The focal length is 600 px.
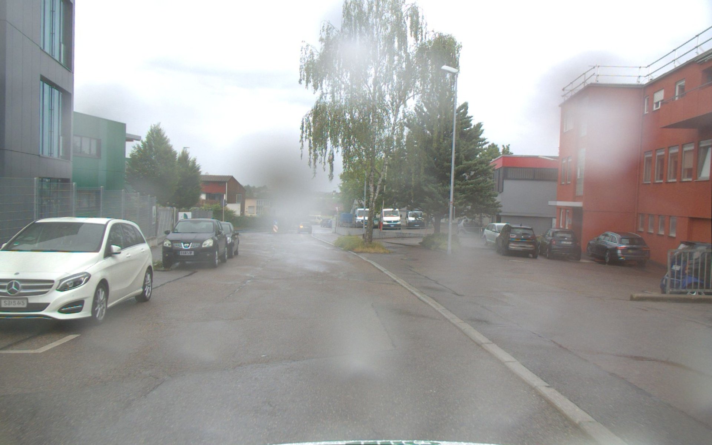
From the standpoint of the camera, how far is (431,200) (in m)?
32.1

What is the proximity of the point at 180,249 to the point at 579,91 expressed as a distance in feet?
107

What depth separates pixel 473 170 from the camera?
32332 mm

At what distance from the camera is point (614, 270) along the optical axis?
86.7 feet

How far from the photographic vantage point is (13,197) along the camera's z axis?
1503cm

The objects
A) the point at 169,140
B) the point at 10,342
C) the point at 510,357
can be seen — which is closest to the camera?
the point at 510,357

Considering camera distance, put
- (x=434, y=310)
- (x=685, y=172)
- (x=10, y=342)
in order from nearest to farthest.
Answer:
(x=10, y=342)
(x=434, y=310)
(x=685, y=172)

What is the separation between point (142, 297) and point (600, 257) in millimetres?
27342

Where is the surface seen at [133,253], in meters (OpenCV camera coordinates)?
(-4.10, 0.59, 10.73)

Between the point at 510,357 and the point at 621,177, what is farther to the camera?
the point at 621,177

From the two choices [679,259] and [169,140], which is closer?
[679,259]

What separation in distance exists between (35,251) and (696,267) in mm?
13250

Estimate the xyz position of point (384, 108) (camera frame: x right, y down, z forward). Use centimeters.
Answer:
(128, -600, 3425)

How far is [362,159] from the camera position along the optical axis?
103 ft

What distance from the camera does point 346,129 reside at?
2994cm

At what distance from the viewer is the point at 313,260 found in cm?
2567

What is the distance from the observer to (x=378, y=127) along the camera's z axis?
3156 centimetres

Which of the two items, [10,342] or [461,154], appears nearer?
[10,342]

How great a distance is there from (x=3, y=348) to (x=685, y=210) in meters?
28.7

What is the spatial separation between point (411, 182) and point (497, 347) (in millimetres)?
26306

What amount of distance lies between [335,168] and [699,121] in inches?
685

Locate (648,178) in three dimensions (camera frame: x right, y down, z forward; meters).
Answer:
(16.49, -2.21, 34.43)

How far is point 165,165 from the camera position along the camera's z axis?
4941cm
